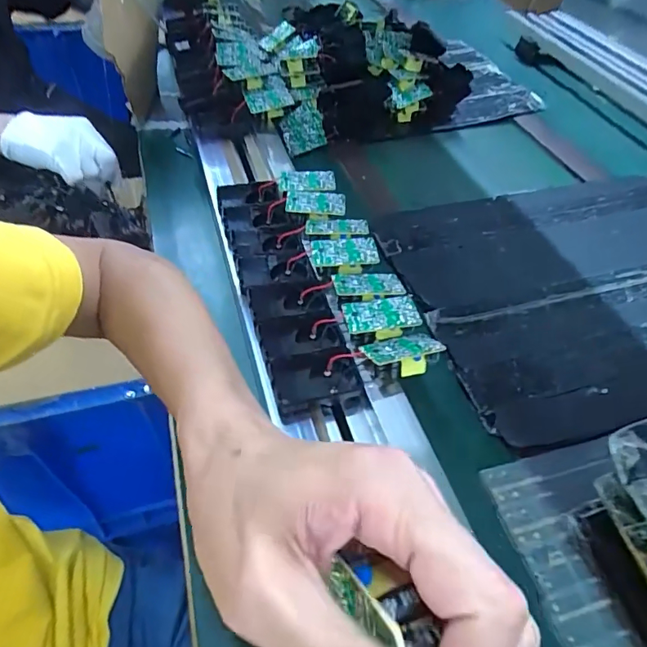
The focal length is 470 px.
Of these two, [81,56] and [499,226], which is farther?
[81,56]

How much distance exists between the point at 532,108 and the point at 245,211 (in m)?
0.622

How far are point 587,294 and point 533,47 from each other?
77.0 centimetres

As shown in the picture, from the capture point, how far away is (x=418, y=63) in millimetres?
763

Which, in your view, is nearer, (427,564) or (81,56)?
(427,564)

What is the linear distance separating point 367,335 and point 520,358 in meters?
0.185

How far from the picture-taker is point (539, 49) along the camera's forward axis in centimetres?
105.4

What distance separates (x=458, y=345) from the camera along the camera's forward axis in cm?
49.1

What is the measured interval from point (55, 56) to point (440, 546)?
1.408 meters

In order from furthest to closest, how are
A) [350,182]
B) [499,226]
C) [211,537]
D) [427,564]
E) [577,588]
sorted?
[350,182], [499,226], [577,588], [211,537], [427,564]

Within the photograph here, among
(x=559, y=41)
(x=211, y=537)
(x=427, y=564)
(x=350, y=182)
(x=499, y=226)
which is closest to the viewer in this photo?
(x=427, y=564)

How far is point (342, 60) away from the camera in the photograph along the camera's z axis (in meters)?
0.731

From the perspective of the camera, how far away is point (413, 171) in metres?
0.700

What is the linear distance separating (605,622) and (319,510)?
31.7 centimetres

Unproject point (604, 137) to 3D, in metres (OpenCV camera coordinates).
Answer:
(0.535, -0.354, 0.900)

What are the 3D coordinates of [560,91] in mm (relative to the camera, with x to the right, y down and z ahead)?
(464, -453, 922)

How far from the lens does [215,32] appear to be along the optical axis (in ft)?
2.346

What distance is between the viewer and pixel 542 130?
2.886 ft

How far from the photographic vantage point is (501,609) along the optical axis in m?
0.124

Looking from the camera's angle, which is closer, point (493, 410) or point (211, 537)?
point (211, 537)

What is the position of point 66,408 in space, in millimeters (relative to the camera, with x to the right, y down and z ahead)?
(-255, 84, 467)

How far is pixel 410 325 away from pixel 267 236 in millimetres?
190

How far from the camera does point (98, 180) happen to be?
601mm
